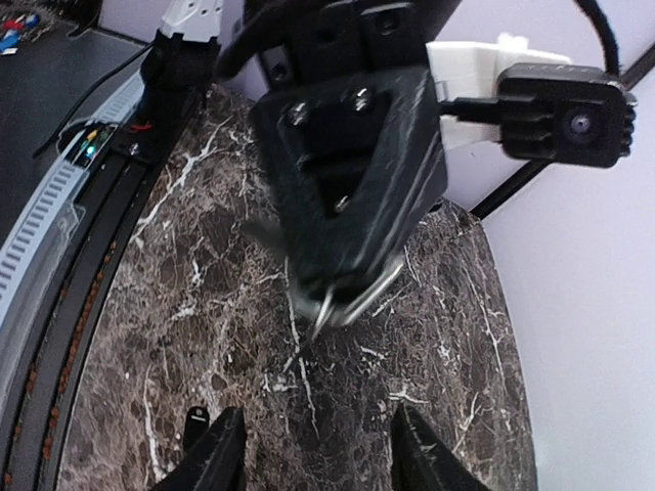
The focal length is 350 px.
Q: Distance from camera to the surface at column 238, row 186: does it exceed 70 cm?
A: No
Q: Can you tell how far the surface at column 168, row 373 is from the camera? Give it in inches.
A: The camera is 11.5 in from the surface at column 168, row 373.
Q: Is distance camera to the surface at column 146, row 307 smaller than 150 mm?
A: No
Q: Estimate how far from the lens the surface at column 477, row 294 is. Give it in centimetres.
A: It's 63.6 cm away.
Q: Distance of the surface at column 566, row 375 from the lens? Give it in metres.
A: Looks like 0.521 m.
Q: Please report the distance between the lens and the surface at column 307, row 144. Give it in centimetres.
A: About 11.5 cm.
